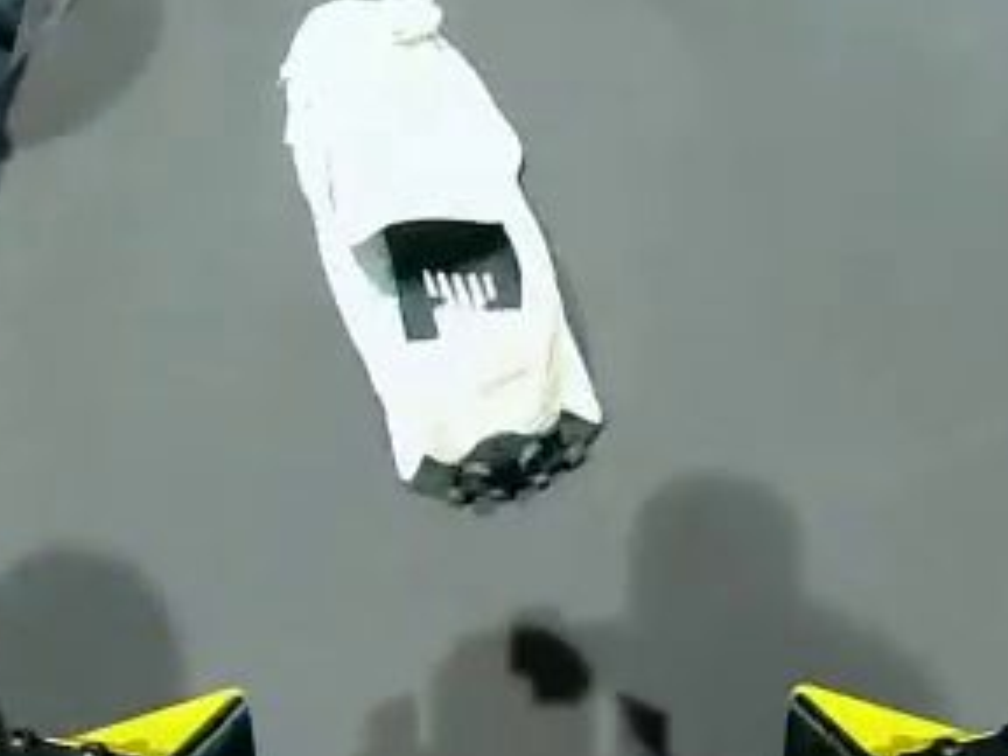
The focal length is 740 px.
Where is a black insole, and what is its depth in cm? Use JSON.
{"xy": [460, 264], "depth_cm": 28.2}
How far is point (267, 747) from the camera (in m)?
0.313
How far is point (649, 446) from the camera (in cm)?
33.4
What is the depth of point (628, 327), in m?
0.350
